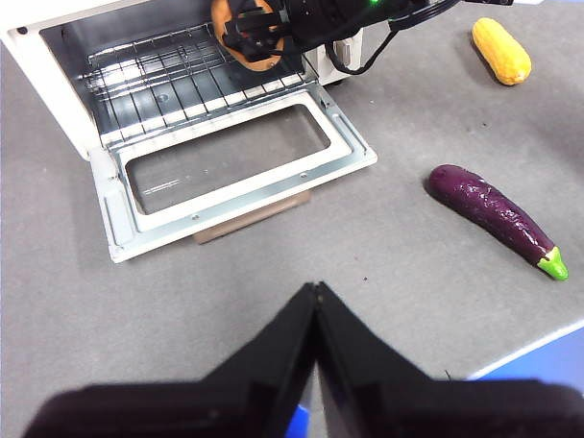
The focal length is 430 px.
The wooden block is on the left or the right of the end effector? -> Going by the photo, left.
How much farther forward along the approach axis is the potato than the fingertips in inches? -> Approx. 15.4 inches.
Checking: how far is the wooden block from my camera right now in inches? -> Roughly 19.3 inches from the viewpoint.
